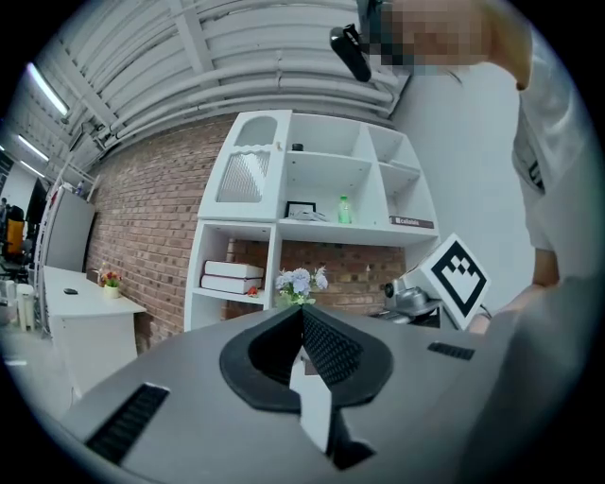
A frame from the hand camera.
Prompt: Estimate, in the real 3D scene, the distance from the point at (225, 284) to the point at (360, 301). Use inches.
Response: 26.1 inches.

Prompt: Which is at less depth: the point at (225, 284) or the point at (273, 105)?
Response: The point at (225, 284).

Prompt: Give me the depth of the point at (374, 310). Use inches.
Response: 26.9 inches.

